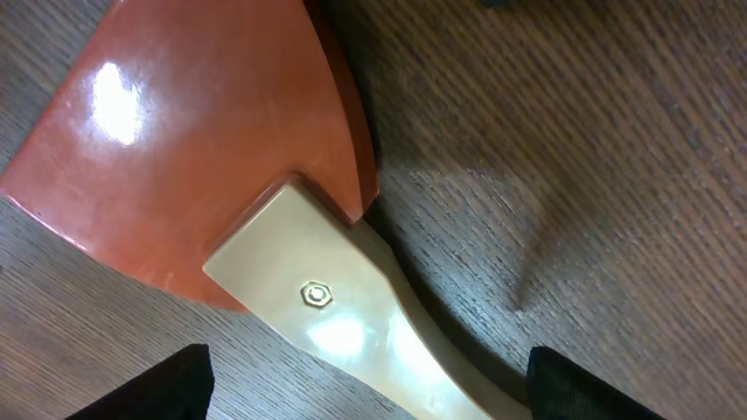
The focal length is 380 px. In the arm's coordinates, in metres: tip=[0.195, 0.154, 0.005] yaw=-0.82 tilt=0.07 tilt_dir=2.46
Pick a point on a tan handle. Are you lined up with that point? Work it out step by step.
Tan handle: pixel (339, 315)
Where the gripper would land: (369, 346)
Error right in the image ≈ -0.007 m
Error up in the image ≈ 0.010 m
Image right, in the arm's axes = (cos(yaw), sin(yaw)) = (cos(-0.82), sin(-0.82)) = (0.682, -0.731)
Image up, in the arm's axes = (-sin(yaw), cos(yaw)) = (0.731, 0.682)
Move = error right × image right + error up × image up = -0.007 × (0.682, -0.731) + 0.010 × (0.731, 0.682) = (0.003, 0.012) m
Goal = tip + move = (0.195, 0.154) + (0.003, 0.012) = (0.198, 0.166) m
Distance to move = √(0.003² + 0.012²) = 0.012 m
Lined up (within 0.02 m)? 0.012 < 0.02, so yes
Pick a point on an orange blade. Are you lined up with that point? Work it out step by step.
Orange blade: pixel (187, 139)
Where the gripper would land: (369, 346)
Error right in the image ≈ -0.040 m
Error up in the image ≈ 0.051 m
Image right, in the arm's axes = (cos(yaw), sin(yaw)) = (cos(-0.82), sin(-0.82)) = (0.682, -0.731)
Image up, in the arm's axes = (-sin(yaw), cos(yaw)) = (0.731, 0.682)
Move = error right × image right + error up × image up = -0.040 × (0.682, -0.731) + 0.051 × (0.731, 0.682) = (0.010, 0.064) m
Goal = tip + move = (0.195, 0.154) + (0.010, 0.064) = (0.205, 0.218) m
Distance to move = √(0.010² + 0.064²) = 0.065 m
Lined up (within 0.02 m)? 0.065 ≥ 0.02, so no
